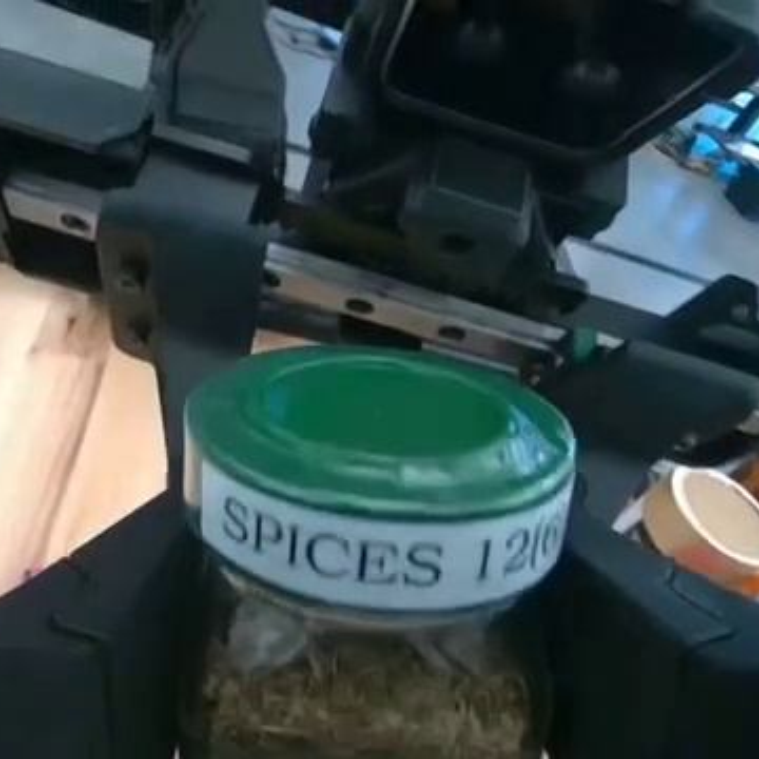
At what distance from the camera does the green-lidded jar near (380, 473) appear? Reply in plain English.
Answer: About 6.3 cm.
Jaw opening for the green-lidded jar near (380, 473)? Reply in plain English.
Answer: Close to 4.1 cm.
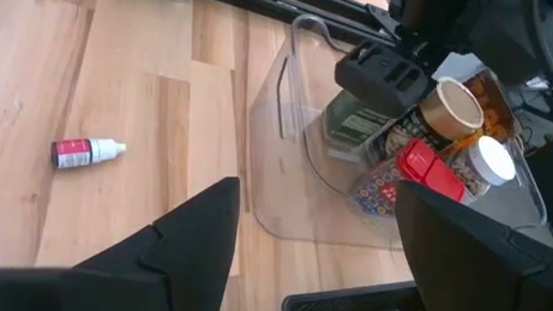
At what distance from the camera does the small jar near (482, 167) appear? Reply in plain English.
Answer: About 34.0 cm.
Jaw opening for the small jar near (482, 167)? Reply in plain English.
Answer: Close to 5.1 cm.
